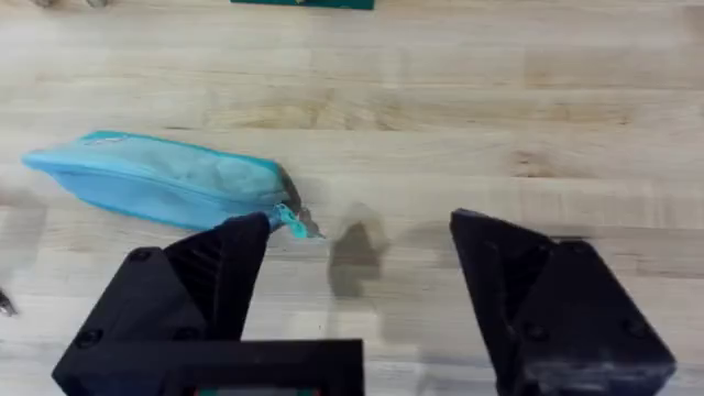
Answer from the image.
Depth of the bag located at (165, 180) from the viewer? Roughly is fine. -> 0.32 m
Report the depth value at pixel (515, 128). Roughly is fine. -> 0.40 m
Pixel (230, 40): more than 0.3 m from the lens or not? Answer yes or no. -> yes
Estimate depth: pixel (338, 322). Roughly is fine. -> 0.39 m
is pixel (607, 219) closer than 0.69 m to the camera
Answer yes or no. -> yes
